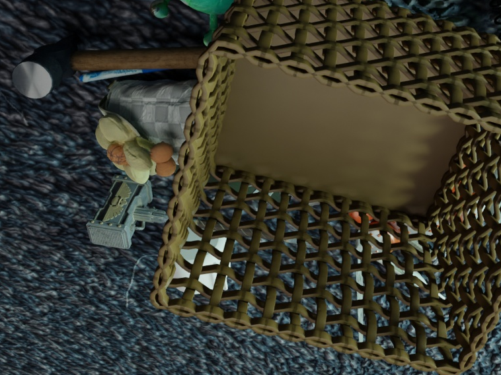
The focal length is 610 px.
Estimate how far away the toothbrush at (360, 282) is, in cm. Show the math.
Opposite edges: (357, 245), (362, 341)
True span across the line of sight: about 12.9 cm
Span in pixels = sqrt((362 - 357)^2 + (341 - 245)^2) = 96 px
Depth = focal length * true span / span in pixels = 610 * 12.9 / 96 = 82.0 cm
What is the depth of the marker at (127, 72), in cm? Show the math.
Opposite edges: (80, 82), (165, 69)
True span across the line of sight: about 10.3 cm
Span in pixels = sqrt((165 - 80)^2 + (82 - 69)^2) = 86 px
Depth = focal length * true span / span in pixels = 610 * 10.3 / 86 = 73.1 cm
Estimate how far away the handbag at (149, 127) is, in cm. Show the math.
Opposite edges: (139, 80), (139, 184)
True span across the line of sight: about 12.0 cm
Span in pixels = 184 - 80 = 104 px
Depth = focal length * true span / span in pixels = 610 * 12.0 / 104 = 70.4 cm
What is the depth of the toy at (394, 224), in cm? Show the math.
Opposite edges: (349, 216), (458, 186)
True span across the line of sight: about 13.5 cm
Span in pixels = sqrt((458 - 349)^2 + (216 - 186)^2) = 113 px
Depth = focal length * true span / span in pixels = 610 * 13.5 / 113 = 72.9 cm
